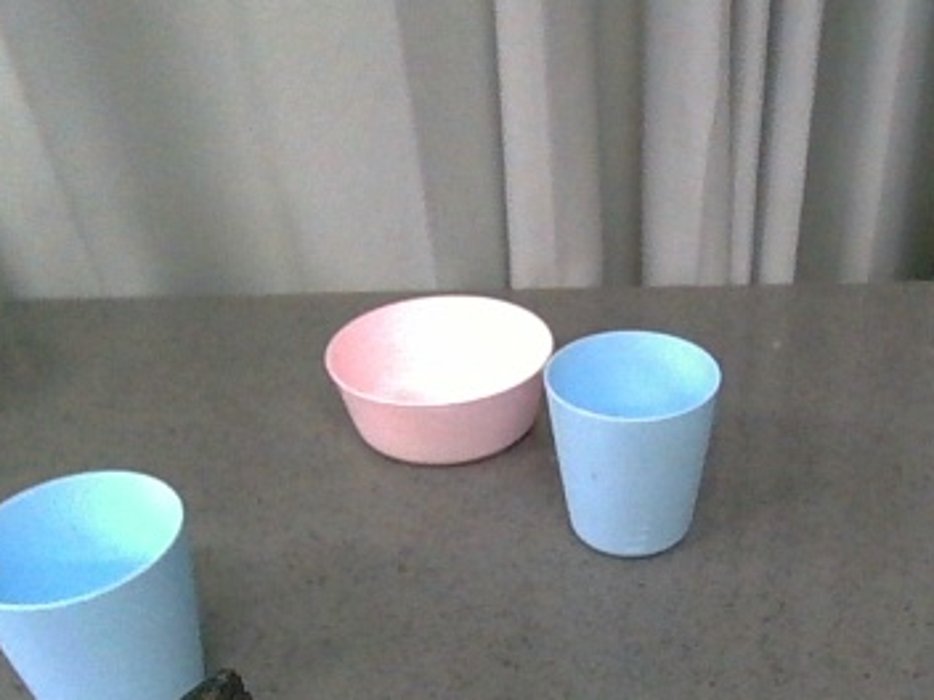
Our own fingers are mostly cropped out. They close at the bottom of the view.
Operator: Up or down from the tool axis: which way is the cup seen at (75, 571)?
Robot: down
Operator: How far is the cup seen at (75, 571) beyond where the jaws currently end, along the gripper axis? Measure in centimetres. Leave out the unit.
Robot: 25.2
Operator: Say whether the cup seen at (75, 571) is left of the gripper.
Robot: yes
